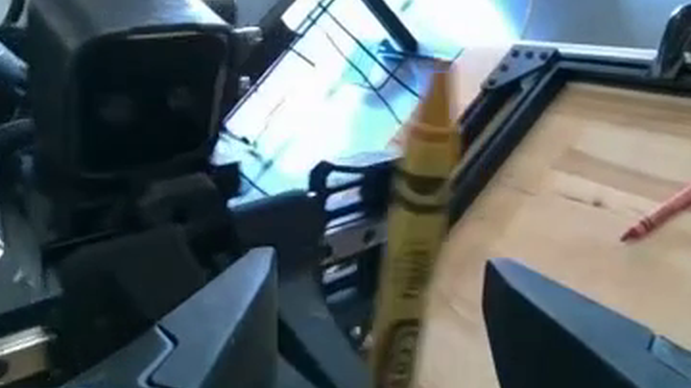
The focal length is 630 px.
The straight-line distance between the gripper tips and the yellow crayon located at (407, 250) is 1 centimetre.
